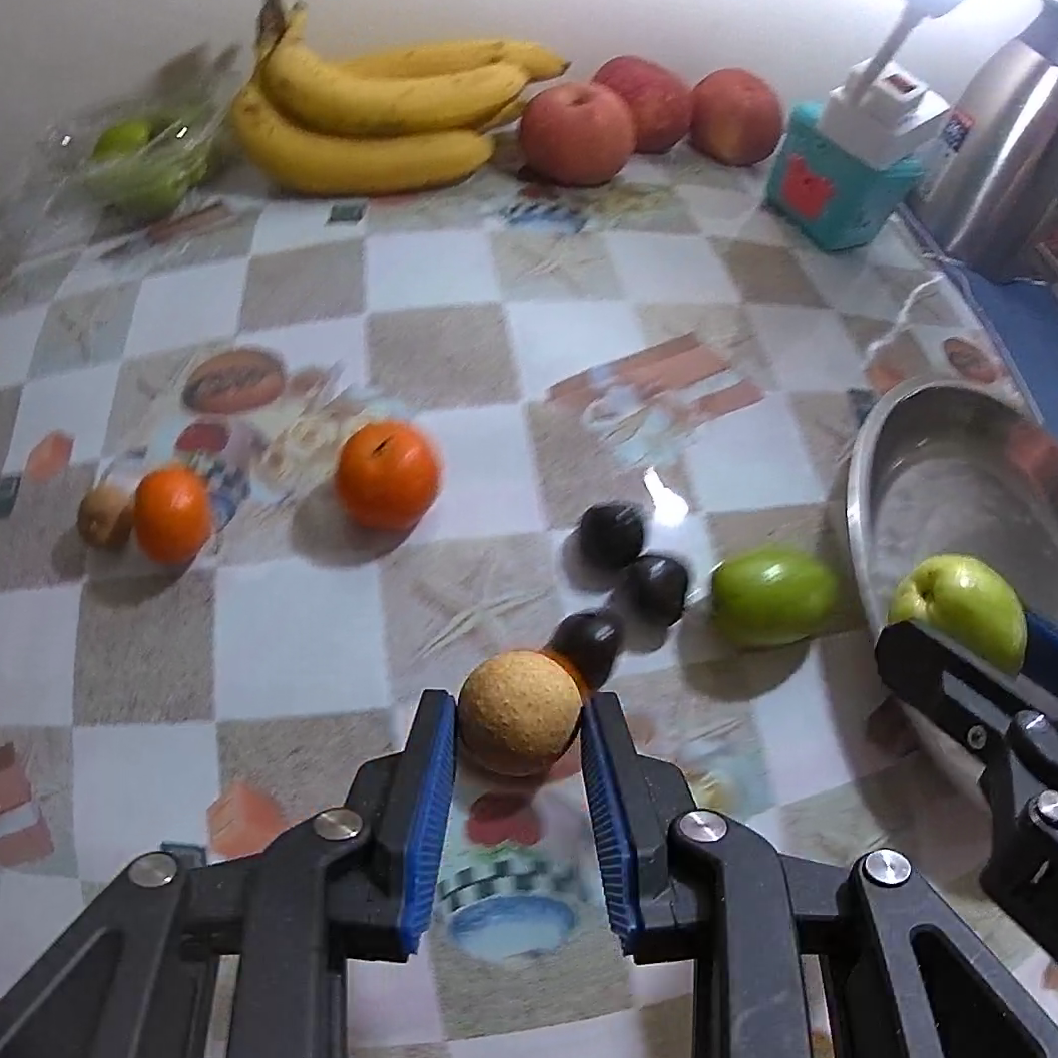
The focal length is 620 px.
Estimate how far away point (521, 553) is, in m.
0.237
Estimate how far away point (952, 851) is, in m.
0.193
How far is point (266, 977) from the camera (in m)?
0.048
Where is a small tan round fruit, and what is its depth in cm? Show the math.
Location: (520, 701)
Opposite edges: (457, 714), (578, 714)
Size in pixels = 578 - 457 = 121 px
True size ~ 2.4 cm
Distance = focal length * true size / size in pixels = 620 * 2.4 / 121 = 12.3 cm
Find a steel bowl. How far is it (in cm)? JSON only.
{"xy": [954, 471], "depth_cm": 27.4}
